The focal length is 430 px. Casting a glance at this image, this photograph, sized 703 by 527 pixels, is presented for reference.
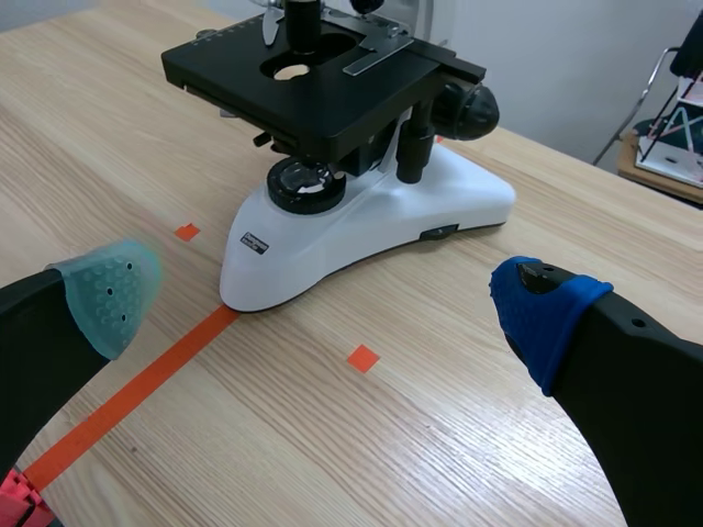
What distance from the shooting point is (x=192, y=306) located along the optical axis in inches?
14.41

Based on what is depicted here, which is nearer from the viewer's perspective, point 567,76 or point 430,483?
point 430,483

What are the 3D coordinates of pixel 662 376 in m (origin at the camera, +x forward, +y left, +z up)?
(0.067, -0.048, -0.018)

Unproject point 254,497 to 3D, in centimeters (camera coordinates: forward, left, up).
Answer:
(27.7, 6.8, -15.4)

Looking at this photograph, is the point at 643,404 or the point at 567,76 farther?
the point at 567,76

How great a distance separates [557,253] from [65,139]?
0.569m

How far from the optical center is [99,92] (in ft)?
1.869

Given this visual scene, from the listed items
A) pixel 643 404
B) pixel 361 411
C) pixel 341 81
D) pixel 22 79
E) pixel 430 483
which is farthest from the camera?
pixel 22 79

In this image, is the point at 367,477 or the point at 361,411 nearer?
the point at 367,477

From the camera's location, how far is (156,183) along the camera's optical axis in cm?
46.1

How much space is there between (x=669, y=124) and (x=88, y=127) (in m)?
1.260

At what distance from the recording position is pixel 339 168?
1.153 ft

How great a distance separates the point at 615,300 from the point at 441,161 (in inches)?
14.00

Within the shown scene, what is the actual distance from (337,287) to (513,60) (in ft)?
4.021

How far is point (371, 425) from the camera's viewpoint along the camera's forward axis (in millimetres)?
312

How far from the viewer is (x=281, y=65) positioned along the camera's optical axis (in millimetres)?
278

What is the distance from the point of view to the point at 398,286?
395 mm

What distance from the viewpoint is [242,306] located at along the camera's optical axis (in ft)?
1.143

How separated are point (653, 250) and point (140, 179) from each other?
55.5 cm

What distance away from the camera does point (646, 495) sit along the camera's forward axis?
7.1 centimetres

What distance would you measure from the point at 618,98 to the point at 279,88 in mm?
1395

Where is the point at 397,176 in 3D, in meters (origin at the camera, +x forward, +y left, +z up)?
(0.363, -0.032, 0.072)

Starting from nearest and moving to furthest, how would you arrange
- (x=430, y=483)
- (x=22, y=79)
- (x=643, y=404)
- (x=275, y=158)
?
(x=643, y=404), (x=430, y=483), (x=275, y=158), (x=22, y=79)
